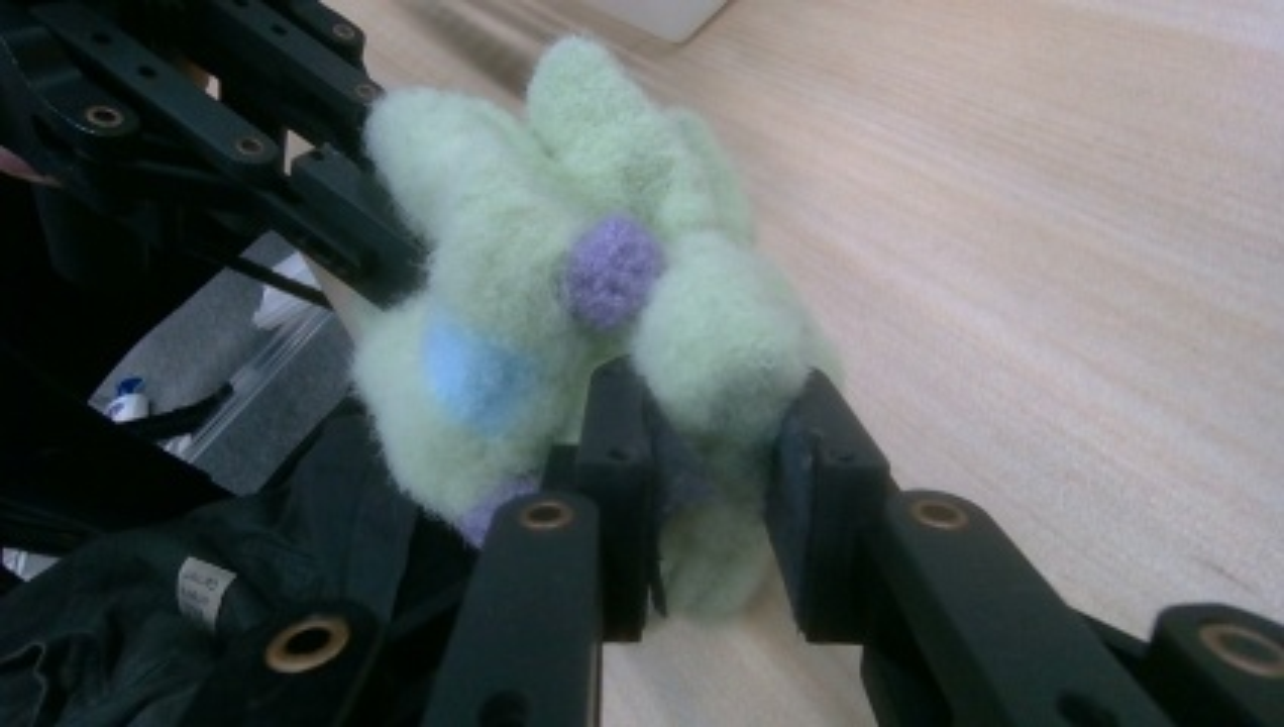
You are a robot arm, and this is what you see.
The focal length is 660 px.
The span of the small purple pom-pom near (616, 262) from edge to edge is 15mm.
